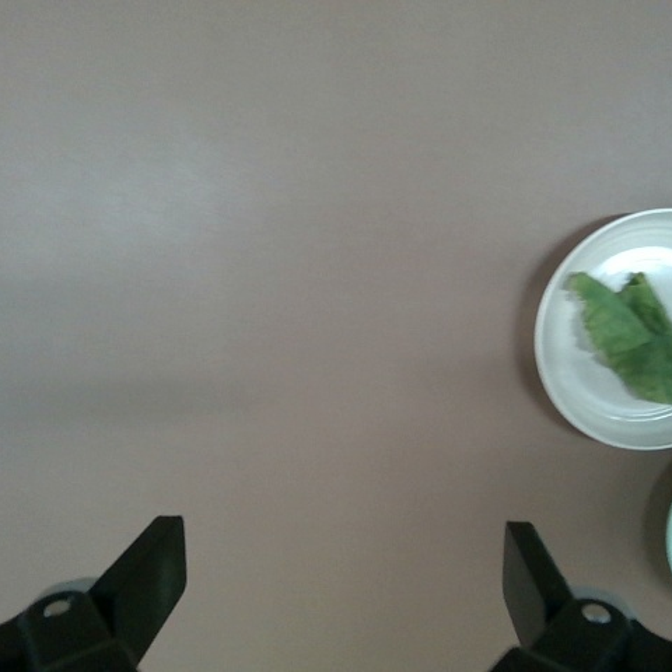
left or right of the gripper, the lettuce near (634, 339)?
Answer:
Right
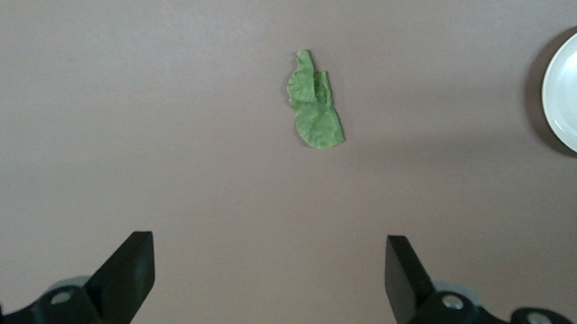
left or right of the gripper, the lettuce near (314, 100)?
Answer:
Right
